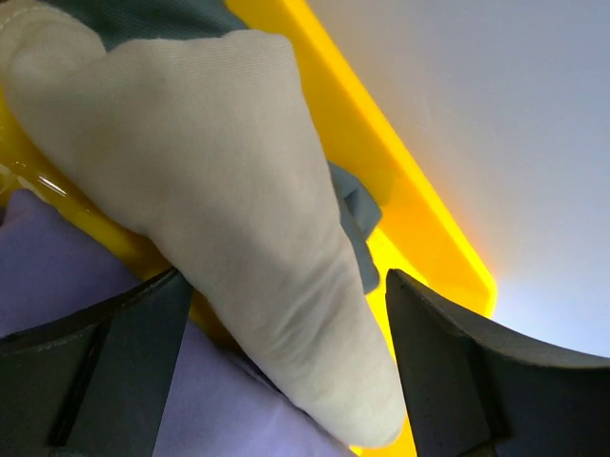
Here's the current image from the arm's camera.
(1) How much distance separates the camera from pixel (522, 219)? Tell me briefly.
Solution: It's about 10.0 inches away.
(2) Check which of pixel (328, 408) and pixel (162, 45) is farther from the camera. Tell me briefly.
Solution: Pixel (328, 408) is the more distant one.
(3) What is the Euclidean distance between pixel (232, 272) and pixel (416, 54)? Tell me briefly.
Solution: They're about 6.0 inches apart.
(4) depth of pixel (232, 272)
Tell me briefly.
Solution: It's 5.4 inches away.
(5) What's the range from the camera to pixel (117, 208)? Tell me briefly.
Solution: Estimated at 4.8 inches.
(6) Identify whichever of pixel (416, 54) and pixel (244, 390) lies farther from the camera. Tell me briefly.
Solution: Pixel (416, 54), I'd say.
